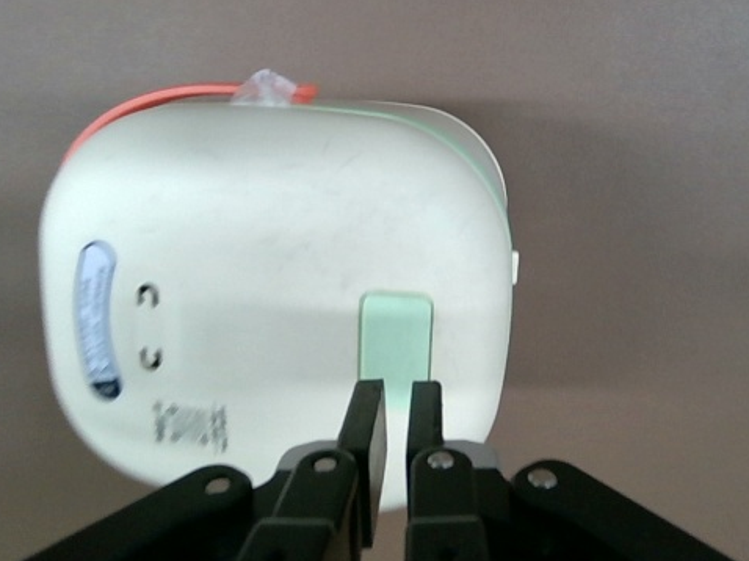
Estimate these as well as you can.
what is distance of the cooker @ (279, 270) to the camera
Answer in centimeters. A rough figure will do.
22
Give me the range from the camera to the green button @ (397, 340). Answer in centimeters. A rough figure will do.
22
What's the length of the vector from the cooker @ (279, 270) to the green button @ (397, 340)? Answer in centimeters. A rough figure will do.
5
